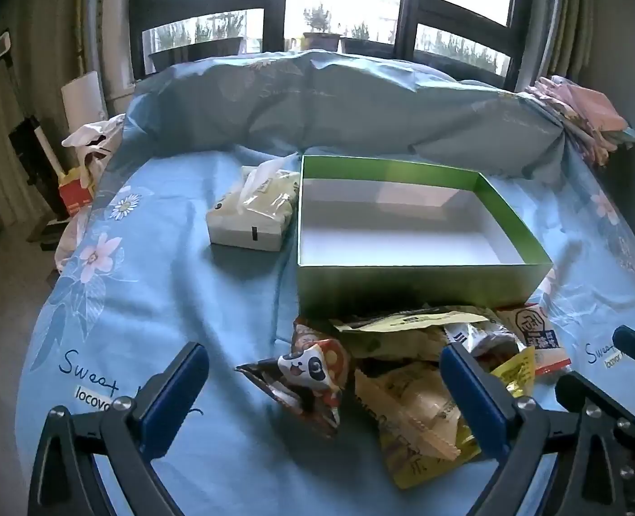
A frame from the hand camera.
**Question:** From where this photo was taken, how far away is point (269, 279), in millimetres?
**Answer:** 284 millimetres

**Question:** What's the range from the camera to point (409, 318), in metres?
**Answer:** 0.192 metres

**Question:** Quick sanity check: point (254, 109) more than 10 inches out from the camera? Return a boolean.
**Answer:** true

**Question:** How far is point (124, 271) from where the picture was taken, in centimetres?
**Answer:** 27.6 centimetres

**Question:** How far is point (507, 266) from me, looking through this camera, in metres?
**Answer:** 0.211 metres

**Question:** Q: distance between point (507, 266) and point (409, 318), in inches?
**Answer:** 4.6 inches

